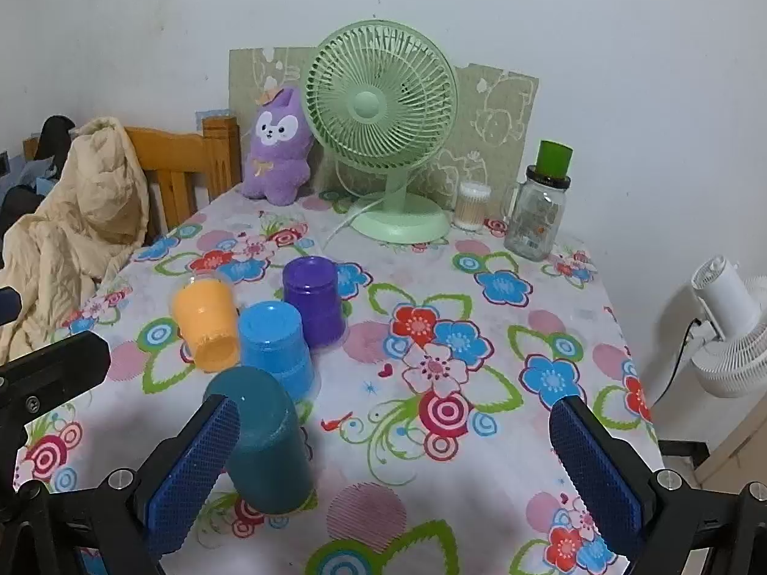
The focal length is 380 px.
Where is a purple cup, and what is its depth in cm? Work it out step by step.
Position in the image: (310, 277)
Opposite edges: (305, 256), (320, 347)
Size in pixels = √((320 - 305)² + (347 - 256)²) = 92 px
Real size ≈ 8.9 cm
Distance from the camera = focal length · real size / size in pixels = 380 · 8.9 / 92 = 36.8 cm
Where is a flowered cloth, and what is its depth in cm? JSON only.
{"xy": [442, 541], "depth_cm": 22.9}
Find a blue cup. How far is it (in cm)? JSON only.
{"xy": [269, 326], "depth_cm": 28.4}
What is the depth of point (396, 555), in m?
0.218
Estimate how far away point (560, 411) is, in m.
0.099
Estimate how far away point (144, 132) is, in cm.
68.0
